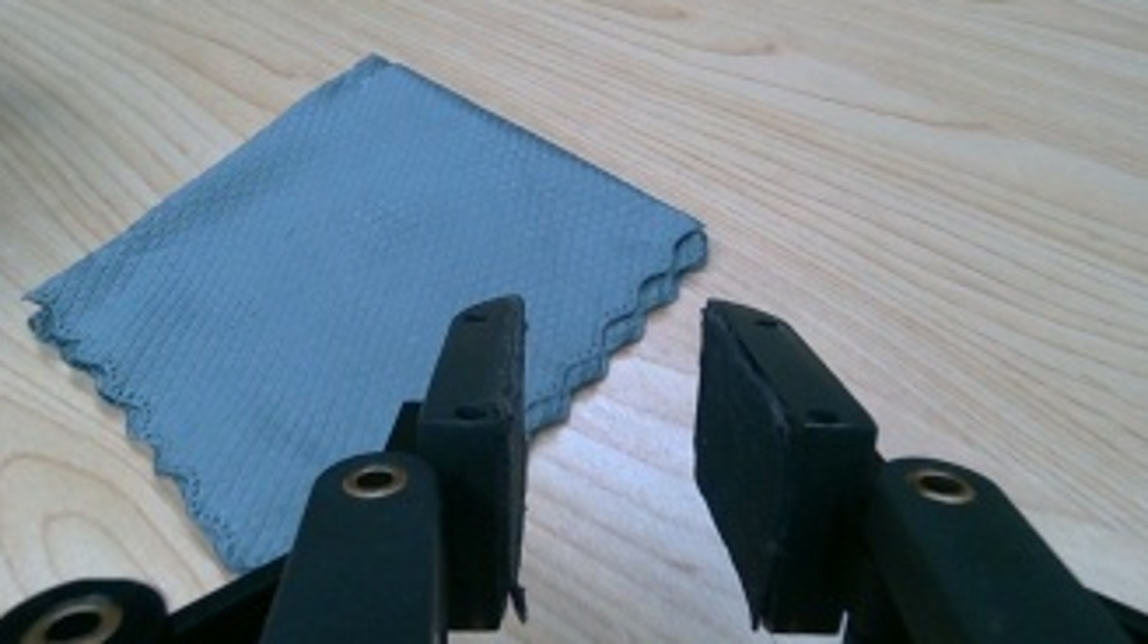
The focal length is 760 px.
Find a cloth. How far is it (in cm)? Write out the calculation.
Position in the image: (250, 320)
Edges: (154, 457), (573, 158)
Span in the image = √((573 - 154)² + (457 - 158)²) = 515 px
Physical span ≈ 12.7 cm
Depth = focal length × physical span / span in the image = 760 × 12.7 / 515 = 18.7 cm
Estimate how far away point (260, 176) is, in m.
0.216
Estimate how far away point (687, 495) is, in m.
0.152
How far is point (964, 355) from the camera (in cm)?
16.5
